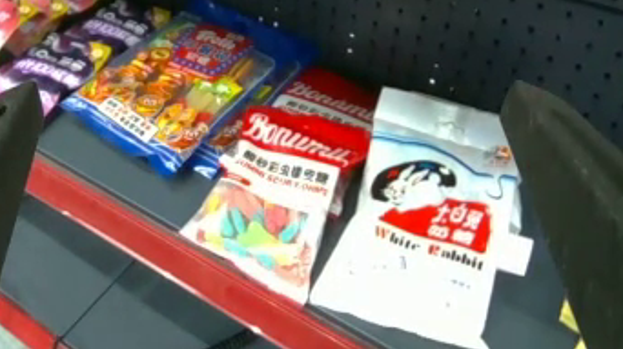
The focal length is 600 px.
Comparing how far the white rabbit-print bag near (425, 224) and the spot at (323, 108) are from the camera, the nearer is the white rabbit-print bag near (425, 224).
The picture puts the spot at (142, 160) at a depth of 23 inches.
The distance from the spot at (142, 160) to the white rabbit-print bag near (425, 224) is 11 inches.
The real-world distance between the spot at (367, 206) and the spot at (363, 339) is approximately 4 inches.
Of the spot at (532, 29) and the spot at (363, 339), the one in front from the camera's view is the spot at (363, 339).
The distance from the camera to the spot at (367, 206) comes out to 21 inches.
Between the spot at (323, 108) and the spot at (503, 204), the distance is 8 inches.
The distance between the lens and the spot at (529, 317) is 20 inches.
